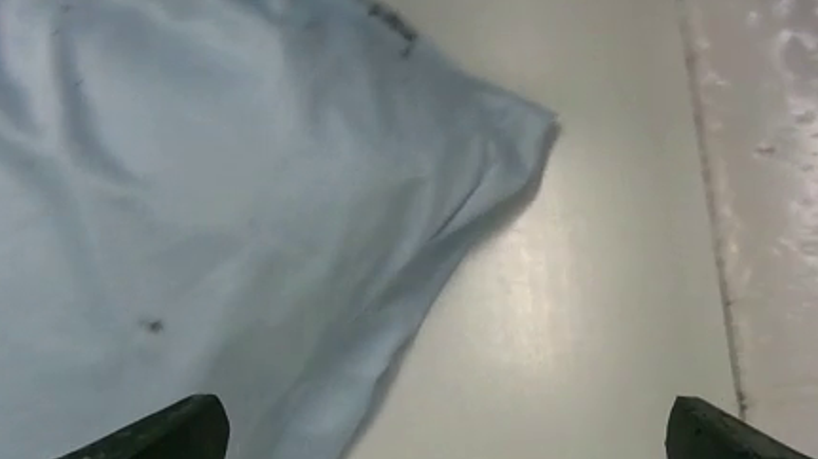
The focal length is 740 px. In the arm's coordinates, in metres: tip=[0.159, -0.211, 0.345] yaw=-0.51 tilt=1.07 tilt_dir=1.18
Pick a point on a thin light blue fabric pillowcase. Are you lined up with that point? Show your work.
Thin light blue fabric pillowcase: at (268, 245)
Going straight down, the gripper lands at: (578, 444)
Error right in the image ≈ -0.169 m
Error up in the image ≈ 0.116 m
Image right, in the arm's axes = (cos(yaw), sin(yaw)) = (cos(-0.51), sin(-0.51)) = (0.873, -0.488)
Image up, in the arm's axes = (-sin(yaw), cos(yaw)) = (0.488, 0.873)
Move = error right × image right + error up × image up = -0.169 × (0.873, -0.488) + 0.116 × (0.488, 0.873) = (-0.091, 0.184) m
Goal = tip + move = (0.159, -0.211) + (-0.091, 0.184) = (0.068, -0.027) m
Distance to move = √((-0.091)² + 0.184²) = 0.205 m
Lined up (within 0.02 m)? 0.205 ≥ 0.02, so no
